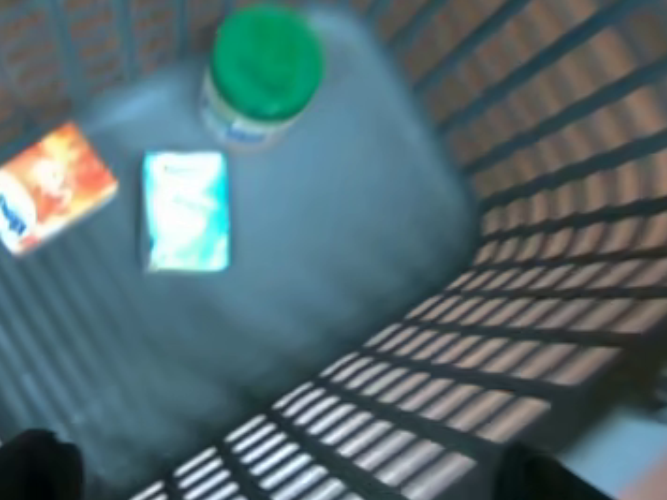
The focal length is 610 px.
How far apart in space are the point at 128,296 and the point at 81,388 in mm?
64

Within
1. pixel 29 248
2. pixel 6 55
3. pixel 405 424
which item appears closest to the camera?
pixel 405 424

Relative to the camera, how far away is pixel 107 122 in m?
0.397

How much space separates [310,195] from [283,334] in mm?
100

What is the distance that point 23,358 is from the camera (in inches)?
14.27

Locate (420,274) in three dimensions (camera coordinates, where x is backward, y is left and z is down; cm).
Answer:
(-44.8, -6.2, 1.8)

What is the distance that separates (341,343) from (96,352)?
16.2cm

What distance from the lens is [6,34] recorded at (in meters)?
0.279

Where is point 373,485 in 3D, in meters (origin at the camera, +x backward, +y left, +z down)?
(-0.235, -0.015, 0.091)

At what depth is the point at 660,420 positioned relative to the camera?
0.647 ft

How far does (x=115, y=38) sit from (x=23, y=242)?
13.1cm

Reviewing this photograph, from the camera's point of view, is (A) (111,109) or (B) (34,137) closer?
(B) (34,137)

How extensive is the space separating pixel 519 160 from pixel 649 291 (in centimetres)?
15.5

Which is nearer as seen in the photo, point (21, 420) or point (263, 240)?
point (21, 420)

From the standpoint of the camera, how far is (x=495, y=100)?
397 mm

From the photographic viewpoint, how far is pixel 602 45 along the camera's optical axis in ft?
1.052

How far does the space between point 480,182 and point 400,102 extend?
0.085 m

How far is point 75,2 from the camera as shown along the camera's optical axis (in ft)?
0.952

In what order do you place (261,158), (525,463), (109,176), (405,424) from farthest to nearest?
(261,158) > (109,176) > (405,424) > (525,463)

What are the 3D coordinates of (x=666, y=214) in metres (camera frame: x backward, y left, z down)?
(-0.317, -0.165, -0.018)

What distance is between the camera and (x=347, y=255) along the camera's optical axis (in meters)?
0.436

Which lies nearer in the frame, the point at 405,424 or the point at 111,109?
the point at 405,424

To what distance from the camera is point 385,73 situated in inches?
18.12
